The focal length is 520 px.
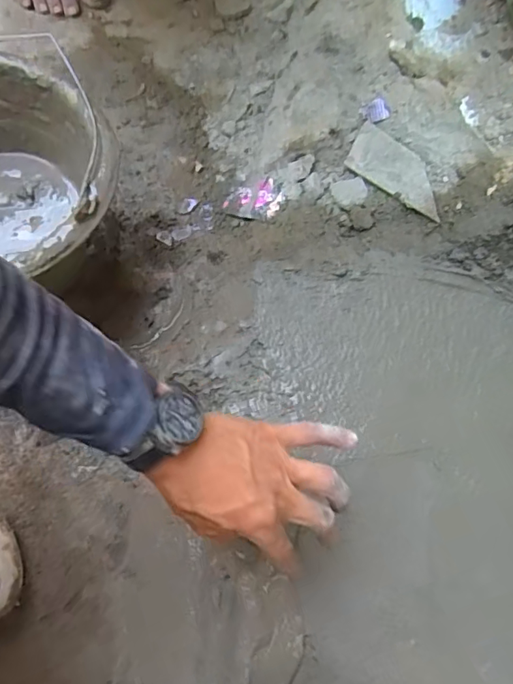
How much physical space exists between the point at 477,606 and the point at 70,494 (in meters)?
0.397

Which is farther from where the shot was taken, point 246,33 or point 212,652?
point 246,33

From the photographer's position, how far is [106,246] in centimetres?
61.7

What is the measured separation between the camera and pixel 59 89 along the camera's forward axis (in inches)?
19.51

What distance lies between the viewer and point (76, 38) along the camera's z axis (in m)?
0.729

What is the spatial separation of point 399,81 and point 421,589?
56.2 cm

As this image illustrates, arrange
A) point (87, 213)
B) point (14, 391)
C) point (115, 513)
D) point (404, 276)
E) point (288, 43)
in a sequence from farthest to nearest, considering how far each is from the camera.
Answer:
point (288, 43)
point (404, 276)
point (115, 513)
point (87, 213)
point (14, 391)

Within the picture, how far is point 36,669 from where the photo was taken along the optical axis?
0.467 metres

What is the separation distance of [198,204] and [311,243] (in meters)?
0.152

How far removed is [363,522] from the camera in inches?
19.65

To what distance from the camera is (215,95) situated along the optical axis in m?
0.710

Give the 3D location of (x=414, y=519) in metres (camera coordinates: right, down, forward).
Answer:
(0.150, 0.169, 0.500)

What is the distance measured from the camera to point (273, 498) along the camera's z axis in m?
0.375

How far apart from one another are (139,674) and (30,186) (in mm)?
491

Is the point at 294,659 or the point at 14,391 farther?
the point at 294,659

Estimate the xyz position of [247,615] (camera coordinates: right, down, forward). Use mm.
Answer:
(-8, 238, 456)

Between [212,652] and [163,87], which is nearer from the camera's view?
[212,652]

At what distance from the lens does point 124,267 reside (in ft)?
2.015

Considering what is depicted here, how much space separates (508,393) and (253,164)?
39.6cm

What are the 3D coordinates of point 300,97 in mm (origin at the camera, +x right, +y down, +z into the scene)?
(54, -299, 641)

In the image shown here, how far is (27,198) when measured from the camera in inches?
21.81

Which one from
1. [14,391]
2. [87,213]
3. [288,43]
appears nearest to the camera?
[14,391]

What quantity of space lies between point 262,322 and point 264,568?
0.803 feet
